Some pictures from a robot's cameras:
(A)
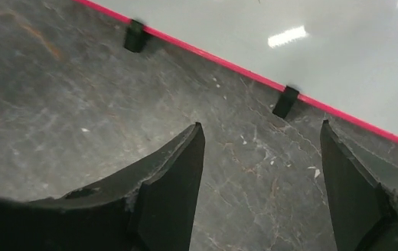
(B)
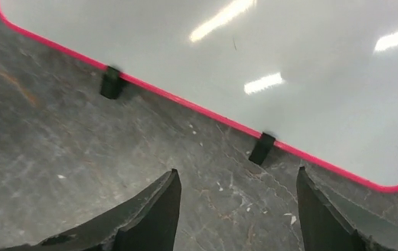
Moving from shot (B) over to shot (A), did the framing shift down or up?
down
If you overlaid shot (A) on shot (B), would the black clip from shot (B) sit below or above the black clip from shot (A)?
below
